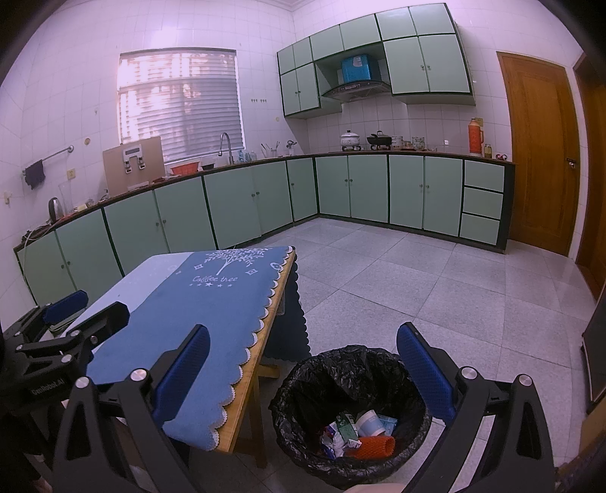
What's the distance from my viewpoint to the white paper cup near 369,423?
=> 48.2 cm
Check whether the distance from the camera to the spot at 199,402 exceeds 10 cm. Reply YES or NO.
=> YES
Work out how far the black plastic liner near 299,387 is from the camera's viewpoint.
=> 48.9 cm
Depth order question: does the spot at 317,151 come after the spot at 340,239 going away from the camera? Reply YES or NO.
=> YES
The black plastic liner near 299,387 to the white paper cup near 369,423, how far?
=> 22.7 cm
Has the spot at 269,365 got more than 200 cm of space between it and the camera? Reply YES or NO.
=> NO
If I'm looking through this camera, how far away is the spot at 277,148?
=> 279.9 cm
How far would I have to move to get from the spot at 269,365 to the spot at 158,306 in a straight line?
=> 49.4 cm
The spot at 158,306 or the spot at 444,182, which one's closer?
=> The spot at 158,306
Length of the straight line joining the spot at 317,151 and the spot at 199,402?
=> 339.4 cm
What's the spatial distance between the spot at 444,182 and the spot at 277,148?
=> 208.0 cm
